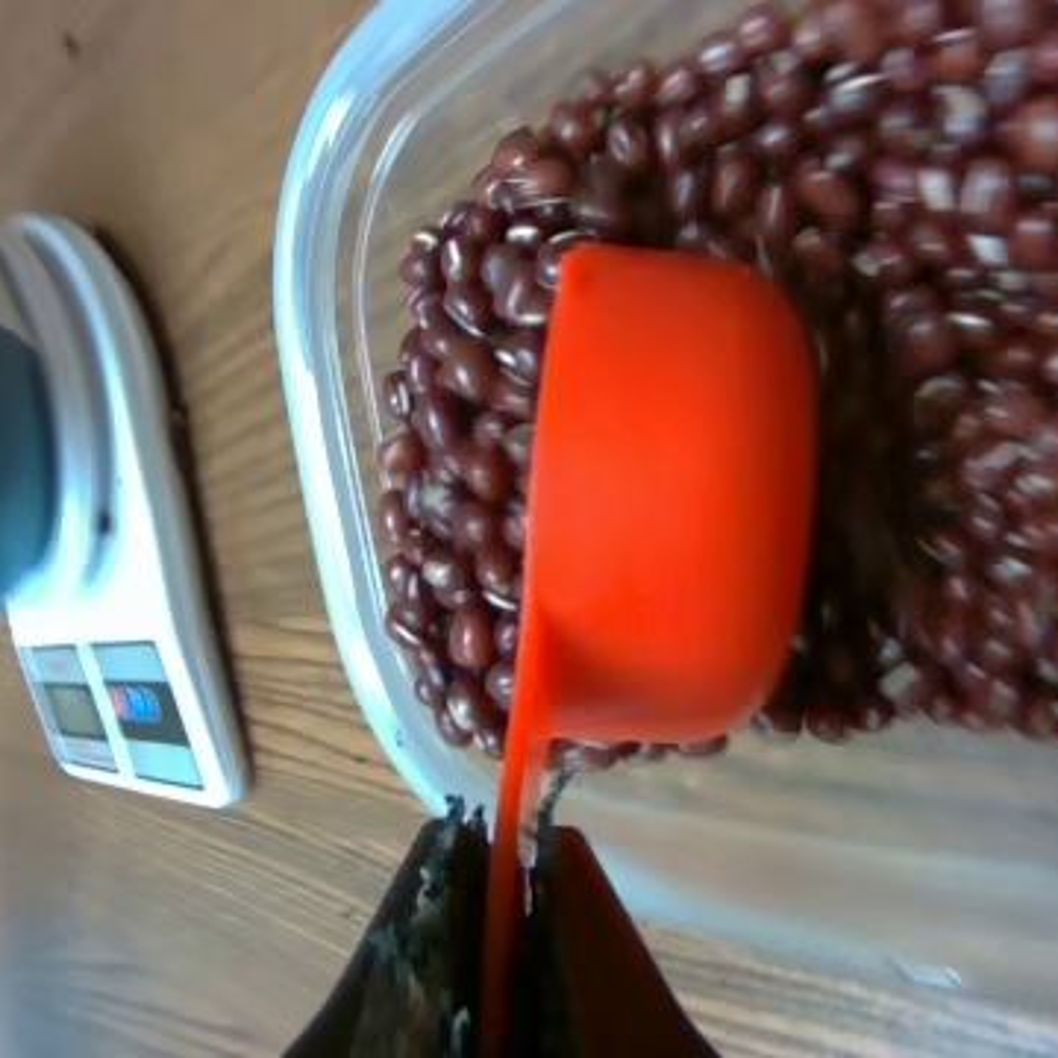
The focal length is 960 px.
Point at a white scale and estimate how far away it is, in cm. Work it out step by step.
Location: (110, 615)
Edges: (22, 215), (150, 794)
Size in pixels = sqrt((150 - 22)^2 + (794 - 215)^2) = 593 px
Real size ≈ 21.4 cm
Depth = focal length * real size / size in pixels = 960 * 21.4 / 593 = 34.6 cm
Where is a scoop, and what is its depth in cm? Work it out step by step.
Location: (677, 401)
Edges: (519, 648), (776, 674)
Size in pixels = sqrt((776 - 519)^2 + (674 - 648)^2) = 258 px
Real size ≈ 2.8 cm
Depth = focal length * real size / size in pixels = 960 * 2.8 / 258 = 10.4 cm
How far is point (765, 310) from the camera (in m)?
0.103
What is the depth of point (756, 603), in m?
0.099
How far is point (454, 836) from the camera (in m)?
0.083
